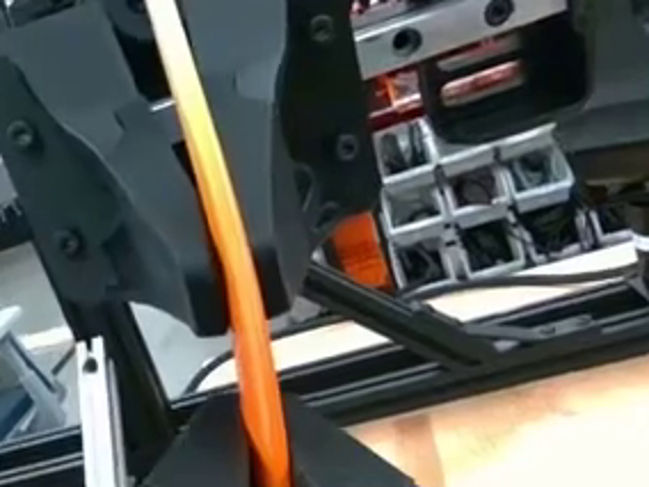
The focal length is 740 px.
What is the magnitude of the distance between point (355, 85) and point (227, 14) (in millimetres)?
33

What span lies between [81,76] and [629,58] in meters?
0.37

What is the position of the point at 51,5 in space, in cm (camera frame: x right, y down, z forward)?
(-6.2, -5.4, 16.2)

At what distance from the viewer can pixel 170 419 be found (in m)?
0.50

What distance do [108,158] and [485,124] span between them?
101mm

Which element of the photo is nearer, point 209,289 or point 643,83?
point 209,289

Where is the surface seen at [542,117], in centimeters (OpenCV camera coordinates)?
(4.9, -2.9, 18.6)

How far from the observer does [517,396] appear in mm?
465

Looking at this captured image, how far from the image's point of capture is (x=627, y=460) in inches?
14.98

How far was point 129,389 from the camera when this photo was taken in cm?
47.6

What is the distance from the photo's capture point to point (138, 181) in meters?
0.11

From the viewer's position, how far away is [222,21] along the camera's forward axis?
138 millimetres

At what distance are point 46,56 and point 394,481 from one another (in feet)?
0.33

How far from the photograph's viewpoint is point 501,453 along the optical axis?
0.41 m

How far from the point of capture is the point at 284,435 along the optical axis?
0.09m

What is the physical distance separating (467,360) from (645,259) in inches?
4.84

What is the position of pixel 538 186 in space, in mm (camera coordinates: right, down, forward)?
(536, -143, 2087)

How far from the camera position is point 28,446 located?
551 mm

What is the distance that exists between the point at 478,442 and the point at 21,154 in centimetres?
35.1
